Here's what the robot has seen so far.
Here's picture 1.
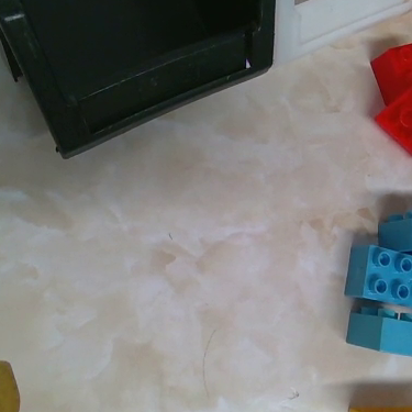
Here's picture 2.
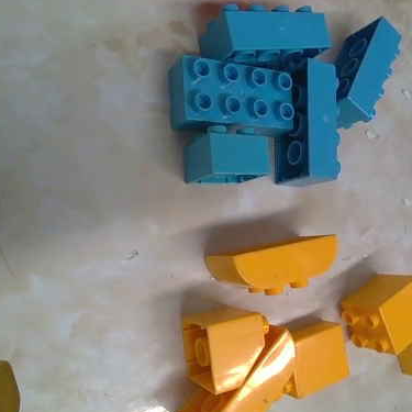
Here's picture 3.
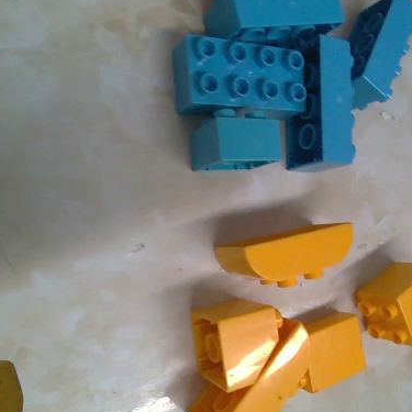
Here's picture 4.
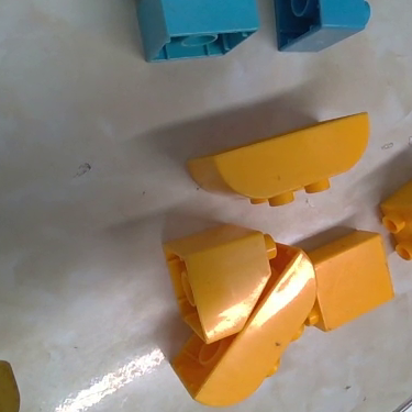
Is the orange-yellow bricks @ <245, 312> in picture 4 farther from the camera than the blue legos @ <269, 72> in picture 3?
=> no
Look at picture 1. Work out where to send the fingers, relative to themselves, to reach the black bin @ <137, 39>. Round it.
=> 5 centimetres left, 6 centimetres up, 19 centimetres forward
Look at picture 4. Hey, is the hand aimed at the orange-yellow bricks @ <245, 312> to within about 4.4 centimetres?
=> yes
